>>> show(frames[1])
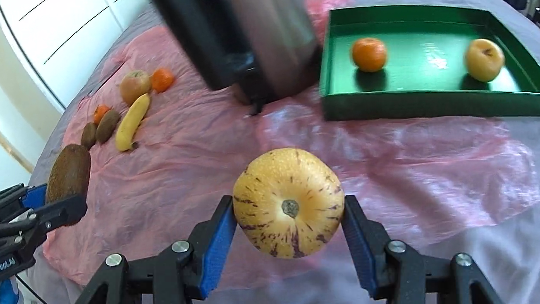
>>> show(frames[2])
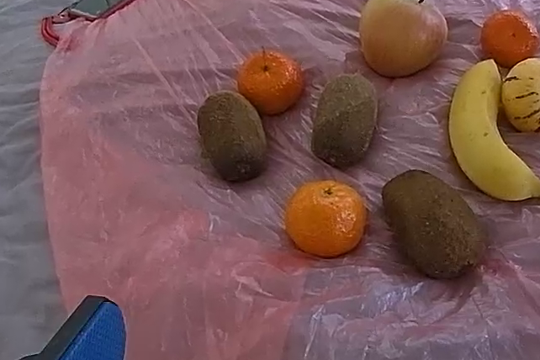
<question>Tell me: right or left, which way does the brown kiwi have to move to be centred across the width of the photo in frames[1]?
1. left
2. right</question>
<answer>2.</answer>
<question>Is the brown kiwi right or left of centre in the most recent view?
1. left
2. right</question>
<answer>2.</answer>
